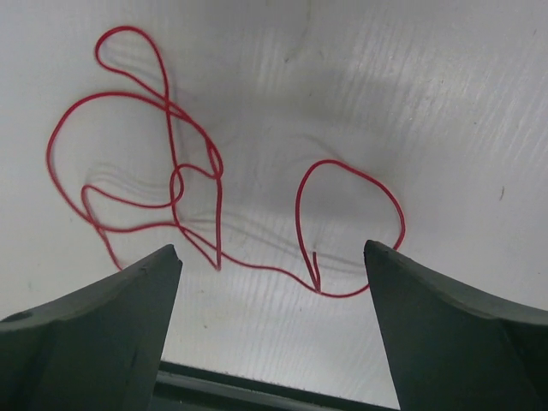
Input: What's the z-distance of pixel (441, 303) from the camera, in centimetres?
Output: Seen from the camera, pixel (441, 303) lies at a depth of 8.2 centimetres.
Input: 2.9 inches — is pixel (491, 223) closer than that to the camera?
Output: No.
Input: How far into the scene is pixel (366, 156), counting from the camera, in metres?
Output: The distance between the lens and pixel (366, 156) is 0.156 metres.
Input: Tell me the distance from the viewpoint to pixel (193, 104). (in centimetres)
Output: From the viewpoint of this photo, pixel (193, 104) is 15.3 centimetres away.
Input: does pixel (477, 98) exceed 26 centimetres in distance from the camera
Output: No.
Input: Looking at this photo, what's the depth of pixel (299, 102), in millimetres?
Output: In this image, the depth of pixel (299, 102) is roughly 148 millimetres.
